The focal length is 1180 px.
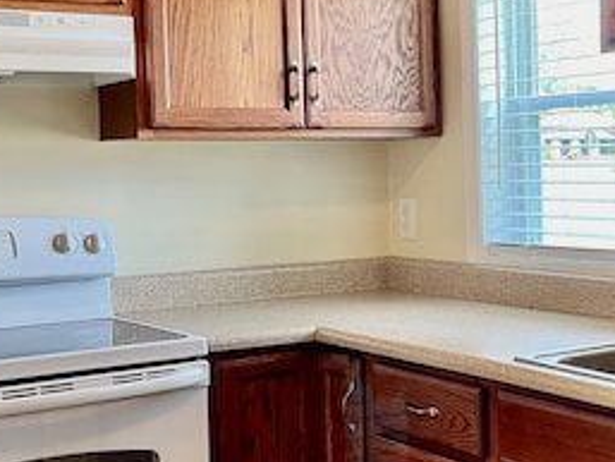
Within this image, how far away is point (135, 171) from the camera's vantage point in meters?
3.27

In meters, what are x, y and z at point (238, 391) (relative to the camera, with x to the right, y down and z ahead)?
(-0.16, 0.37, 2.79)

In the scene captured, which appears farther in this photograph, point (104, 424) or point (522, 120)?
point (522, 120)

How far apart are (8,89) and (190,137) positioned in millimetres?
479

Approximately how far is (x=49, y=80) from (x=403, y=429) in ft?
4.05

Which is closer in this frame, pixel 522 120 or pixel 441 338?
pixel 441 338

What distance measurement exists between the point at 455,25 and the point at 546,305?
0.88 meters

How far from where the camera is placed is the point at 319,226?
356 cm

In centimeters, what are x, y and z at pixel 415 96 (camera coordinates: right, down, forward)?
(31, -38, 333)

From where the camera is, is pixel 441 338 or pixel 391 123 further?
pixel 391 123

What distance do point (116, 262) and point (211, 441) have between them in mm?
606

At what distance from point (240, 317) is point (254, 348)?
0.29 metres

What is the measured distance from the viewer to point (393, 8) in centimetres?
329

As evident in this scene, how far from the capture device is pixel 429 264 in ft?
11.3

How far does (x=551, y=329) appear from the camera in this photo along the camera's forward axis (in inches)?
104

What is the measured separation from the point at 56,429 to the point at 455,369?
2.69ft

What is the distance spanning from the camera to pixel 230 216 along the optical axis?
3.41 metres

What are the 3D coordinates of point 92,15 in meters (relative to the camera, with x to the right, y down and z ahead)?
(-0.50, -0.50, 2.83)

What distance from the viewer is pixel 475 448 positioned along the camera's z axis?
7.73 ft

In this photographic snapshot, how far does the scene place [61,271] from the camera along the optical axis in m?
3.03

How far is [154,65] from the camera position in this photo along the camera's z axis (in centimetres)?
295
